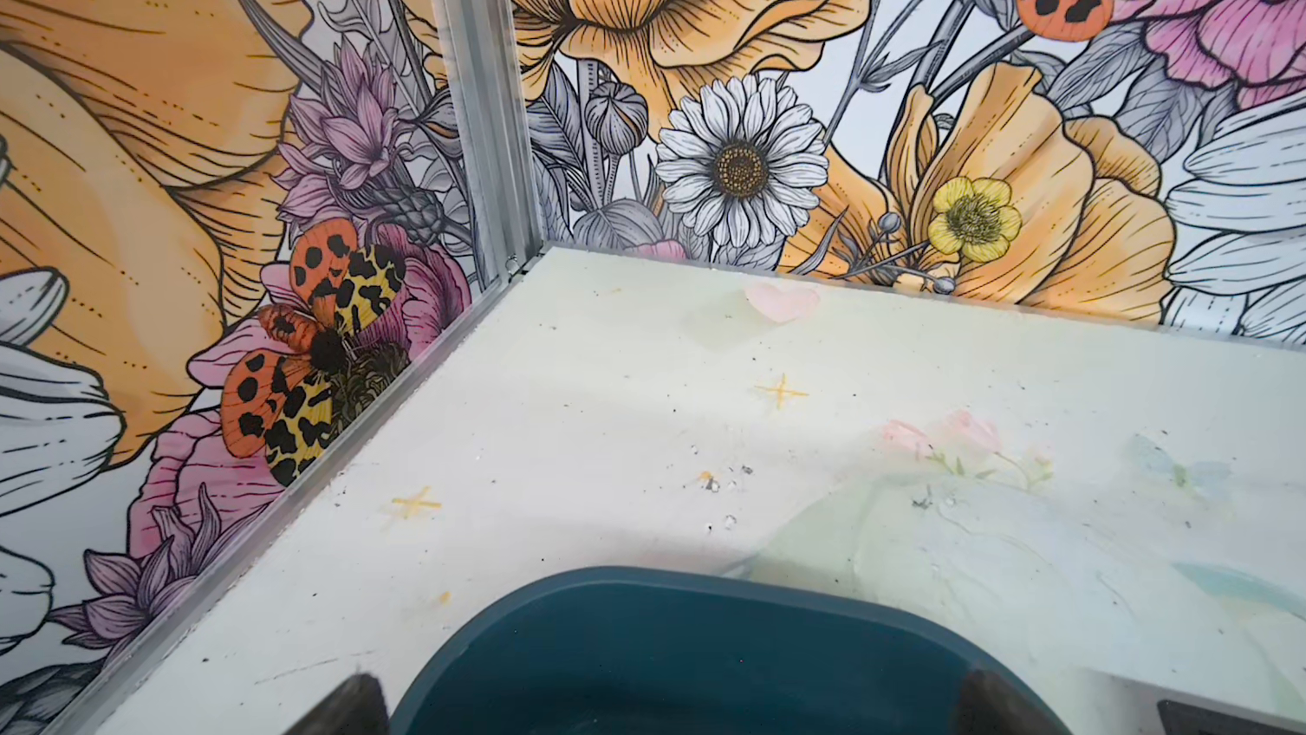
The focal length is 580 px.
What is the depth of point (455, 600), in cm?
23.6
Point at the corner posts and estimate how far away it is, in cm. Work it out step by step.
Position in the image: (466, 73)
Edge pixels: (449, 82), (518, 71)
Span in pixels = √((518 − 449)² + (82 − 71)²) = 70 px
Real span ≈ 5.2 cm
Depth = focal length × real span / span in pixels = 580 × 5.2 / 70 = 43.1 cm
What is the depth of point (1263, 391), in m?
0.331
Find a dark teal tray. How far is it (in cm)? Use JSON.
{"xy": [674, 731], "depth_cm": 18.7}
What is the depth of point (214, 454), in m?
0.296
